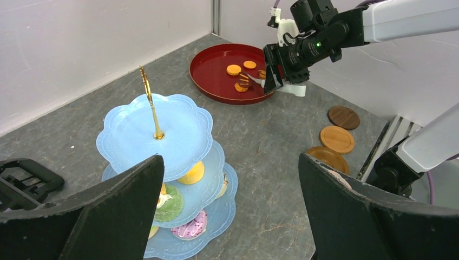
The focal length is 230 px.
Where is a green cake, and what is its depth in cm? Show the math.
Pixel: (168, 212)
Edges: (164, 221), (176, 188)
Size in pixels = sqrt((176 - 164)**2 + (221 - 188)**2) = 35 px
True size ~ 5.1 cm
Depth = focal length * true size / size in pixels = 230 * 5.1 / 35 = 33.5 cm
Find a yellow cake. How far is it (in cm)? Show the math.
Pixel: (195, 179)
Edges: (183, 184), (204, 166)
Size in pixels = sqrt((204 - 183)**2 + (184 - 166)**2) = 28 px
True size ~ 4.5 cm
Depth = focal length * true size / size in pixels = 230 * 4.5 / 28 = 37.0 cm
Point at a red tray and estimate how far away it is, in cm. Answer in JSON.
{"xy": [214, 81], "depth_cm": 73.2}
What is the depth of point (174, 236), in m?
0.42
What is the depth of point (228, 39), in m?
0.96
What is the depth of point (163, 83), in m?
0.72
